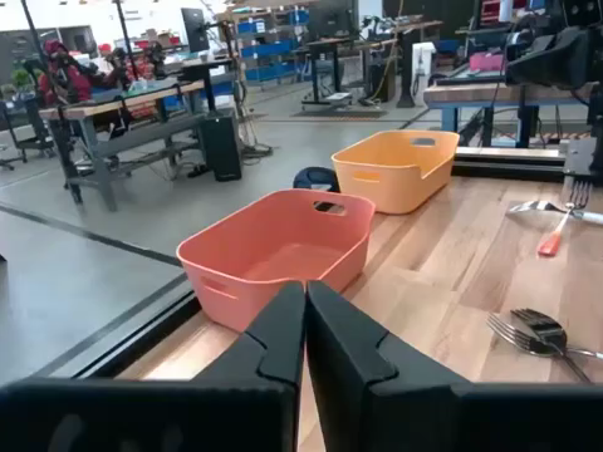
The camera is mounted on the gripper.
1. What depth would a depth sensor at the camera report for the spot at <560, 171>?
Approximately 2.2 ft
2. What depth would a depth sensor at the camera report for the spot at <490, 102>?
Approximately 5.2 ft
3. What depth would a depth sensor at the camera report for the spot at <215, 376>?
Approximately 0.2 ft
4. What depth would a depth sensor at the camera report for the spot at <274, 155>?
Approximately 13.7 ft
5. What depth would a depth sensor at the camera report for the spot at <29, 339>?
Approximately 6.0 ft
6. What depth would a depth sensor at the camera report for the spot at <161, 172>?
Approximately 13.5 ft
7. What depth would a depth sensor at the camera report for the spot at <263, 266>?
Approximately 1.6 ft
